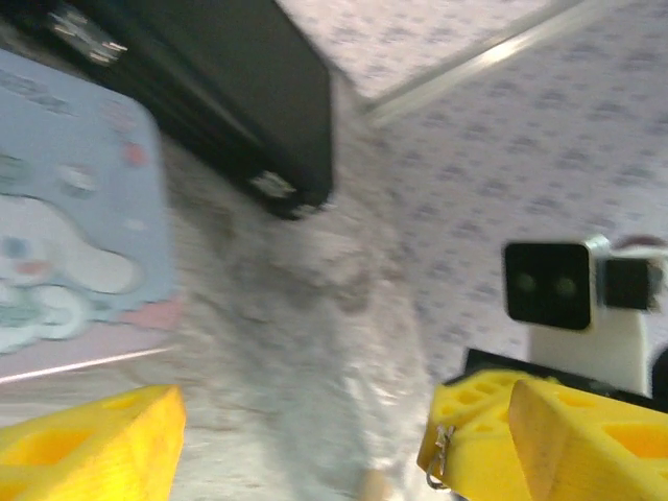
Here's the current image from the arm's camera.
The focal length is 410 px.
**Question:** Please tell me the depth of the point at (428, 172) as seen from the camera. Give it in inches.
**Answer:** The depth is 31.1 in.

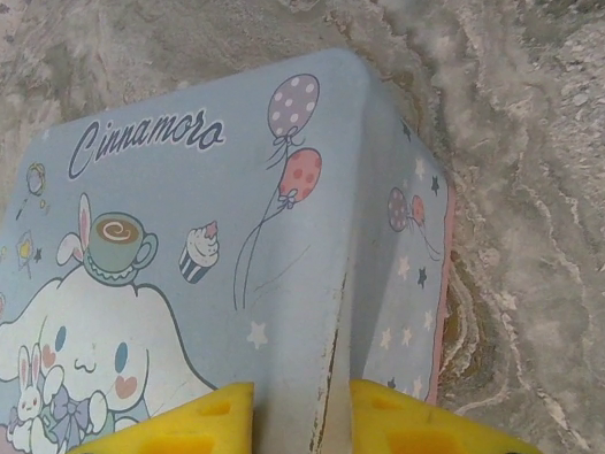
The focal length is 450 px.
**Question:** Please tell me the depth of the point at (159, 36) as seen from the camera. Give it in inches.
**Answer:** The depth is 12.4 in.

